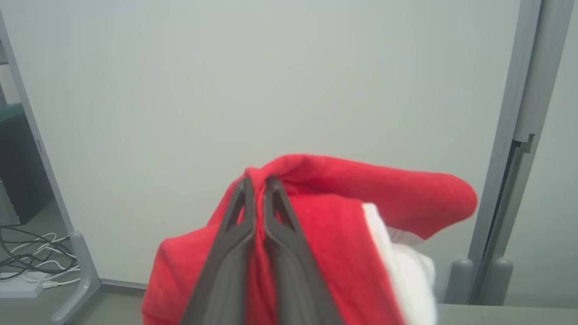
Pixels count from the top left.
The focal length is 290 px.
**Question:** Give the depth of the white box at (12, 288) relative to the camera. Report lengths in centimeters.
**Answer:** 85.7 centimeters

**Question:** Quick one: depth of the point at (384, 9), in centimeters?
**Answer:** 48.0 centimeters

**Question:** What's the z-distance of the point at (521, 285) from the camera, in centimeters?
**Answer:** 64.1 centimeters

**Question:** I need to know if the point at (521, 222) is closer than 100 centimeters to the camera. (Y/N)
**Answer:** Y

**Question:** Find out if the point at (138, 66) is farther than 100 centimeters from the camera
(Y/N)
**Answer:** N

